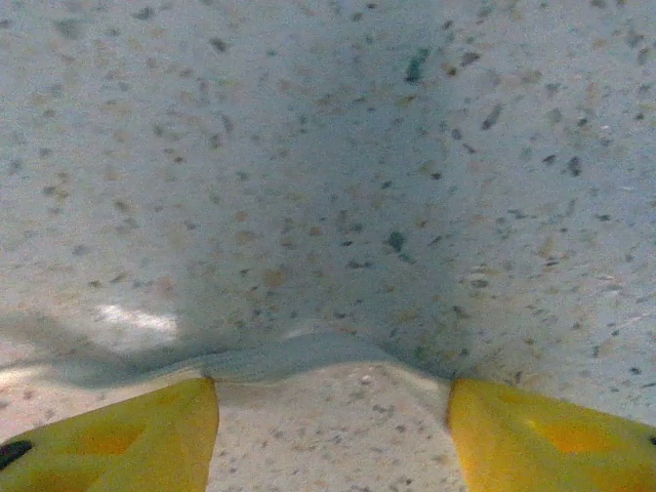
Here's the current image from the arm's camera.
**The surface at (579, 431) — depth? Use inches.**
From the viewpoint of this photo, the surface at (579, 431) is 2.7 in away.

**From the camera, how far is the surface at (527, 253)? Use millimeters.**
The surface at (527, 253) is at a depth of 79 mm.

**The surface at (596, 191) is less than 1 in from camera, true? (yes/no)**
no

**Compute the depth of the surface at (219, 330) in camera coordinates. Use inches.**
In camera coordinates, the surface at (219, 330) has a depth of 3.6 in.

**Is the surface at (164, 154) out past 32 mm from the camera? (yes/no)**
yes

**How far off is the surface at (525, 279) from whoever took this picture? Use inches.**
Relative to the camera, the surface at (525, 279) sits at a depth of 3.2 in.

